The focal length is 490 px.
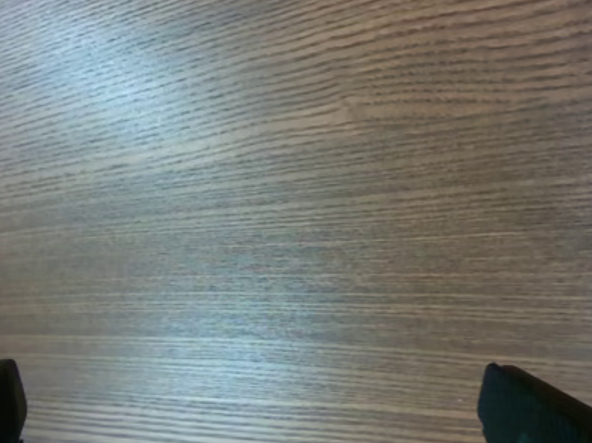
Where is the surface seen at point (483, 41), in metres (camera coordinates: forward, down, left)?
(0.159, -0.058, -0.060)

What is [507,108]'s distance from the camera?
0.16 m

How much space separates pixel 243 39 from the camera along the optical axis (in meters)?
0.18

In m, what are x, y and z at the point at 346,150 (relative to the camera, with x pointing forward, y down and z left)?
(0.183, -0.027, -0.019)

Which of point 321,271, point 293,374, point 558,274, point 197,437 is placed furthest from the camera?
point 197,437

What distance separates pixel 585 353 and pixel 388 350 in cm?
7.0

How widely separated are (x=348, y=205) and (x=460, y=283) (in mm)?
51

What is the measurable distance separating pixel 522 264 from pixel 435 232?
3.1 centimetres

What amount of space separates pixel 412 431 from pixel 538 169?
0.403ft

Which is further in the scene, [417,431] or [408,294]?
[417,431]

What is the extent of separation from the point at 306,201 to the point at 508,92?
0.08 m

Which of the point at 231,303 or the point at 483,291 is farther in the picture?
the point at 231,303

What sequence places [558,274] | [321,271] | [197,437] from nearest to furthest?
[558,274] → [321,271] → [197,437]

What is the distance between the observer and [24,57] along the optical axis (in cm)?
21.3

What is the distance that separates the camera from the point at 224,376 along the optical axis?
23.9 centimetres

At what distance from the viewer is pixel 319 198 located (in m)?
0.19

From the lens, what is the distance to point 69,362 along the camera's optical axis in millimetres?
271

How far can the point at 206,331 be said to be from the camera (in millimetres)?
233

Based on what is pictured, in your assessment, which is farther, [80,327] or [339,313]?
[80,327]

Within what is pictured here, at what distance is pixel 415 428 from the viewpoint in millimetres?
215

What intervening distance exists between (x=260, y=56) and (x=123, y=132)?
73 millimetres

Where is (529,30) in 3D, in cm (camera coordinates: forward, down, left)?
(15.4, -6.0, -7.3)

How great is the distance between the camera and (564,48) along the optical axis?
0.15m
